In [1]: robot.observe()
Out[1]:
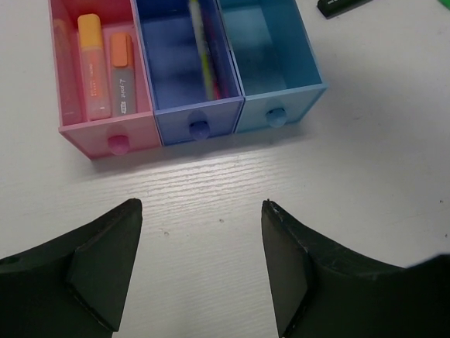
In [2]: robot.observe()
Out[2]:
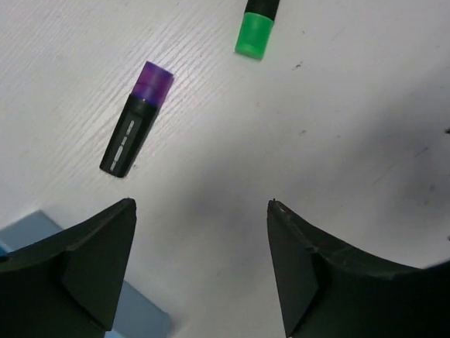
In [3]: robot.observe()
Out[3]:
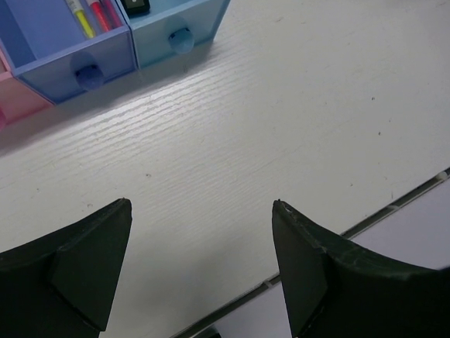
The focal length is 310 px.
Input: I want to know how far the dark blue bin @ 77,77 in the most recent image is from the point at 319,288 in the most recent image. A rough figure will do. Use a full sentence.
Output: Measured point to point, the dark blue bin @ 77,77 in the most recent image and the point at 319,288 in the most recent image are 21cm apart.
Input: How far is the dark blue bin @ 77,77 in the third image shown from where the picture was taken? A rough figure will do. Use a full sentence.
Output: The distance from the camera to the dark blue bin @ 77,77 in the third image shown is 21cm.
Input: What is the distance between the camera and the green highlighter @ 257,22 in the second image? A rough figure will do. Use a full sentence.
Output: The distance from the camera to the green highlighter @ 257,22 in the second image is 26cm.
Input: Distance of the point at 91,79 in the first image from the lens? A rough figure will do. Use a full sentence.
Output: The camera depth at the point at 91,79 in the first image is 30cm.
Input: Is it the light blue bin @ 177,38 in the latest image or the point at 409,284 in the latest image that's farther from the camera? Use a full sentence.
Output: Out of the light blue bin @ 177,38 in the latest image and the point at 409,284 in the latest image, the one further from the camera is the light blue bin @ 177,38 in the latest image.
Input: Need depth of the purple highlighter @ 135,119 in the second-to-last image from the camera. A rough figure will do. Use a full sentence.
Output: From where the picture was taken, the purple highlighter @ 135,119 in the second-to-last image is about 26cm away.
